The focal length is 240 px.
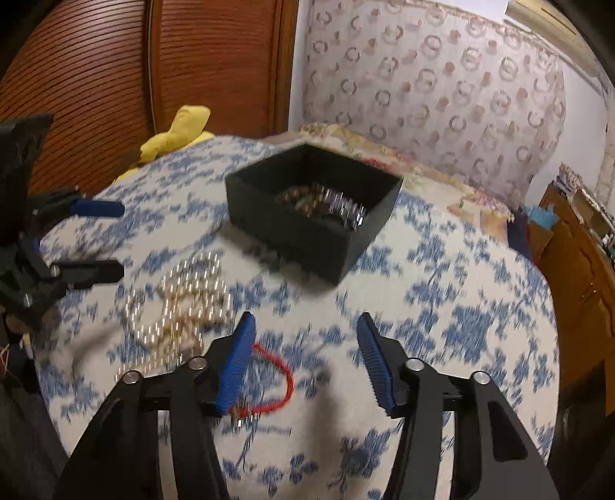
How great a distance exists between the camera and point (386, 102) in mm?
1571

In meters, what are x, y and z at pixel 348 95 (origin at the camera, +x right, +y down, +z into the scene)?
(0.368, -1.429, 1.690)

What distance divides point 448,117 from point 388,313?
1.974 m

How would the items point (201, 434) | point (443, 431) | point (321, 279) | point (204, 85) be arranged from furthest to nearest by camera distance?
point (204, 85)
point (321, 279)
point (443, 431)
point (201, 434)

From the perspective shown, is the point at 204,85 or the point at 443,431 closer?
the point at 443,431

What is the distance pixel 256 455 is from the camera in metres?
0.100

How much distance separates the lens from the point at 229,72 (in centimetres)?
78.0

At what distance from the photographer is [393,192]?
0.201 m

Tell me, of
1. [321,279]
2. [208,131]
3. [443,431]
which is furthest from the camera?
[208,131]

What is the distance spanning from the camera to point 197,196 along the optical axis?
272mm

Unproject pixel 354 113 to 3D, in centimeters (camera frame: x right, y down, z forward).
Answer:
(42.8, -128.5, 177.4)

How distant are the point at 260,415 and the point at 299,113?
8.013 feet

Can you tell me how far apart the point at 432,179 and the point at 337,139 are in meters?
0.564

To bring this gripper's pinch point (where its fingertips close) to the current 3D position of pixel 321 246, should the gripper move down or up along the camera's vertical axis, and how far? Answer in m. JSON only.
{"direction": "up", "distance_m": 0.046}

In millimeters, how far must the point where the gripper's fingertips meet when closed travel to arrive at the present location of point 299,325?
39

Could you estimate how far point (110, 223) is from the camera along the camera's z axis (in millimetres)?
227

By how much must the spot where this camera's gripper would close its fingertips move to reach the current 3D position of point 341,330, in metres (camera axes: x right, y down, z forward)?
(0.024, 0.015, 0.036)

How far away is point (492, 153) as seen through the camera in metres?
1.305

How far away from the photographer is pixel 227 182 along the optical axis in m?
0.196

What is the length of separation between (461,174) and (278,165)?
1.986m

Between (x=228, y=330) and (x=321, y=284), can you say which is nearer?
(x=228, y=330)

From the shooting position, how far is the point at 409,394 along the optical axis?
2.56 inches

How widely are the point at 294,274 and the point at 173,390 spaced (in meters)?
0.146

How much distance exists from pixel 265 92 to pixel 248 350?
1343 millimetres

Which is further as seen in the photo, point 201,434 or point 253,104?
point 253,104

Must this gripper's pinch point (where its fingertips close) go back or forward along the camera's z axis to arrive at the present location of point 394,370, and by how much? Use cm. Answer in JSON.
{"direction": "back", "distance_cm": 5.4}

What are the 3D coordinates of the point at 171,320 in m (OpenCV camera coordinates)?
(-0.102, 0.046, 0.155)
